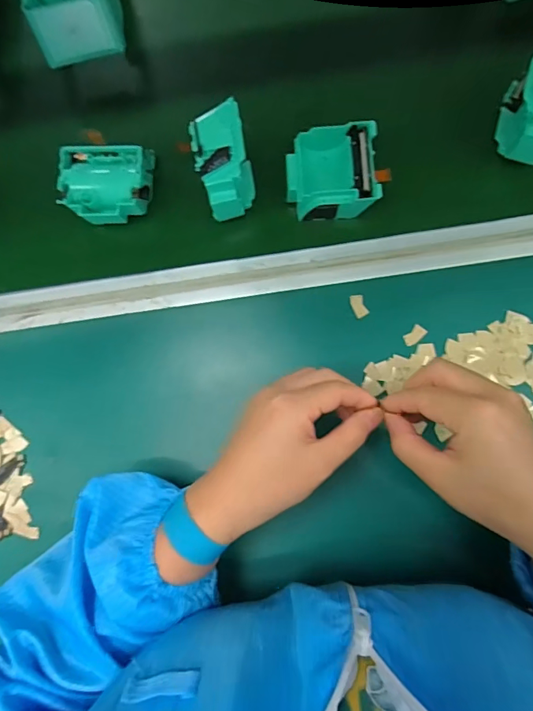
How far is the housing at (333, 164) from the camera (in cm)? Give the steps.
Endpoints: (336, 125), (336, 219)
Actual size ≈ 8.6 cm
Apparent size = 219 - 125 = 94 px
Focal length ≈ 450 px
Depth = focal length * actual size / apparent size = 450 * 8.6 / 94 = 41.2 cm
